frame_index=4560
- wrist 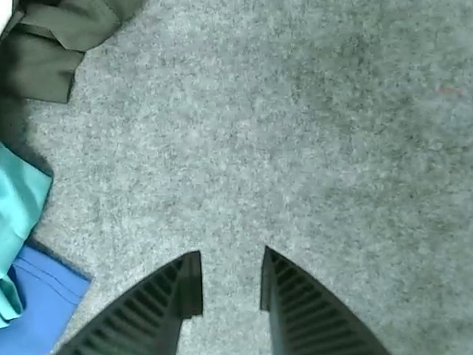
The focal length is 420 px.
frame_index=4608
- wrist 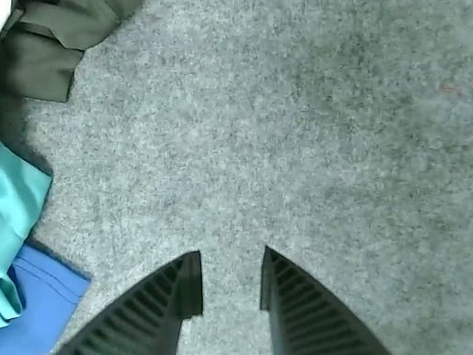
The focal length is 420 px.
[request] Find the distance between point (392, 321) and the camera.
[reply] The camera is 24.6 cm from point (392, 321).
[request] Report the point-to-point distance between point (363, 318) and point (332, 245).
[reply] Around 4.9 cm, point to point.
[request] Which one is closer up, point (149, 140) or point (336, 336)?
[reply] Pretty sure it's point (336, 336).
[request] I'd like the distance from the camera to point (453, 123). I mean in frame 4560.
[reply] Close to 22.9 cm.
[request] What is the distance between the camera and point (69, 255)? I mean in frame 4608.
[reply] Roughly 24.2 cm from the viewpoint.
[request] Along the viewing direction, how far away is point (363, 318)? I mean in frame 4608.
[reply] That's 24.6 cm.
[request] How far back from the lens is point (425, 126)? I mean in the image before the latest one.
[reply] Roughly 23.0 cm from the viewpoint.
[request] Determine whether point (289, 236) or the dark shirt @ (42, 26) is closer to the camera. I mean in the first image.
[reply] The dark shirt @ (42, 26) is closest.
